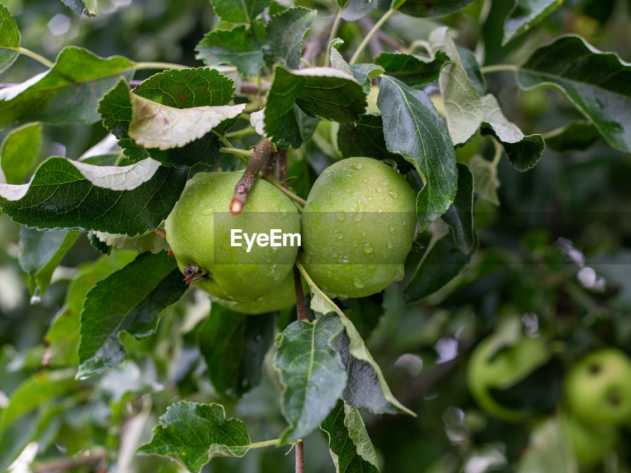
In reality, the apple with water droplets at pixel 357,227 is 5.2cm wide.
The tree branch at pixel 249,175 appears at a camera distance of 35.4cm.
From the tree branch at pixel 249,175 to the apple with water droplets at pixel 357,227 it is 5.4cm.
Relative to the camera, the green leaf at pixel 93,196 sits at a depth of 36.2cm.
